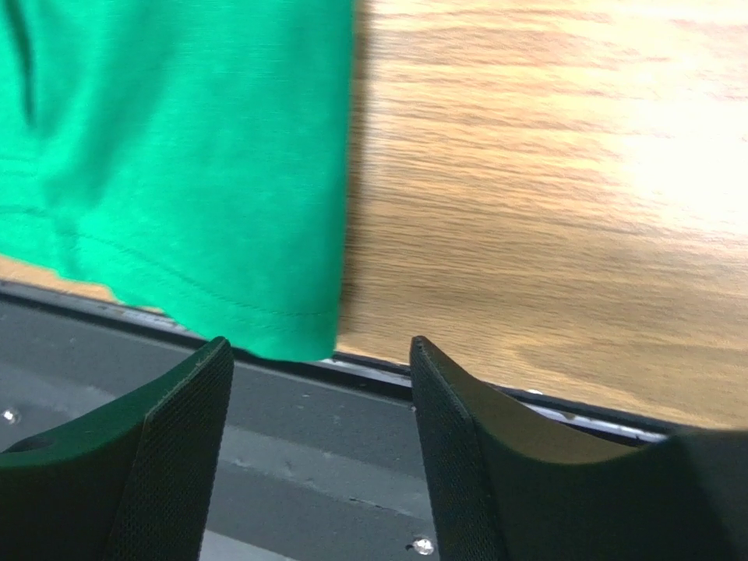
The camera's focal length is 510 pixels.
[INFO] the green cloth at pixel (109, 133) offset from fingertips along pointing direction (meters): 0.077
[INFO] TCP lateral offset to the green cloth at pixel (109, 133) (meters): left: 0.077
